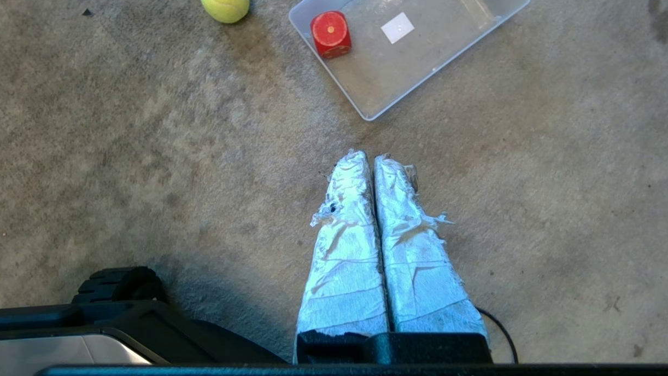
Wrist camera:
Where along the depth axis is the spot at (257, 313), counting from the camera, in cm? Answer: Approximately 56.2 cm.
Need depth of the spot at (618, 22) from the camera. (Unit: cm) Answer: Approximately 50.9 cm.
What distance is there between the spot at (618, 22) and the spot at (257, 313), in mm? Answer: Approximately 706 mm.
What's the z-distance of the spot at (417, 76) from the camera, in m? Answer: Approximately 0.527 m.
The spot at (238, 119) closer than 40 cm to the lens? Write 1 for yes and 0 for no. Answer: 0
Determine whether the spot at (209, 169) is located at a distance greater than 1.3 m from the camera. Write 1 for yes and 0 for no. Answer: 0
